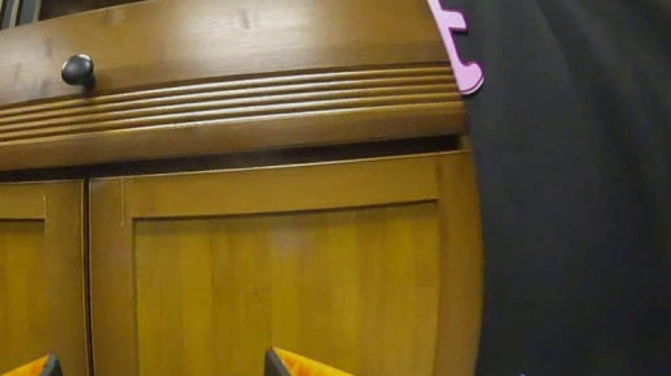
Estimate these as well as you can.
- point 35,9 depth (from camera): 618 millimeters
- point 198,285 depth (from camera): 268 millimeters
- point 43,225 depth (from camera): 255 millimeters
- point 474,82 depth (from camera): 904 millimeters
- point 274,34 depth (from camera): 304 millimeters
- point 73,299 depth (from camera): 254 millimeters
